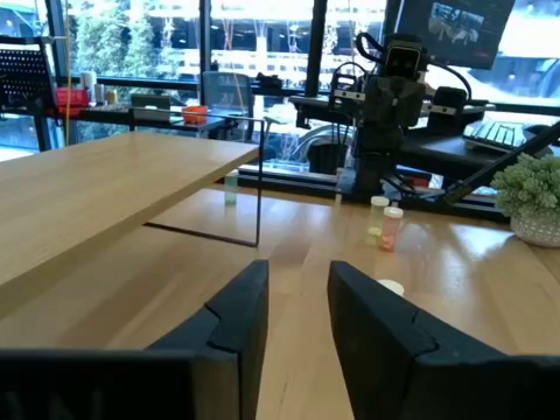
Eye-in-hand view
(1) What is the depth value of the point at <16, 84>?
A) 1.895 m
B) 1.175 m
Solution: A
(2) What depth would a depth sensor at the camera report for the point at <482, 299>?
A) 0.836 m
B) 0.438 m
Solution: B
(3) If you measured straight from the point at <273, 43> to the point at <362, 294> with a ruler, what would you get?
A) 4.170 m
B) 2.808 m
Solution: B
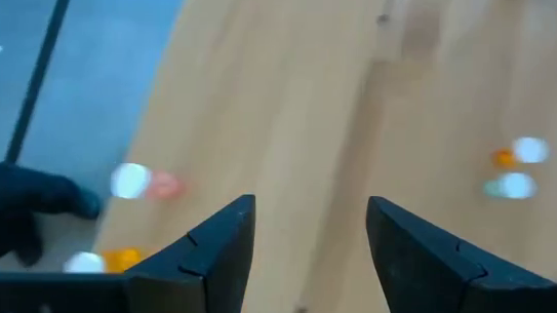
(4) What is the depth value of the point at <276, 242>?
A) 0.176 m
B) 0.285 m
Solution: B
(5) What depth would a depth sensor at the camera report for the point at <172, 183>?
A) 0.547 m
B) 0.306 m
Solution: B
(6) If you measured straight from the point at <365, 247> to the point at <167, 262> with a ruler, what would you get?
A) 0.113 m
B) 0.383 m
C) 0.208 m
D) 0.061 m
Solution: B
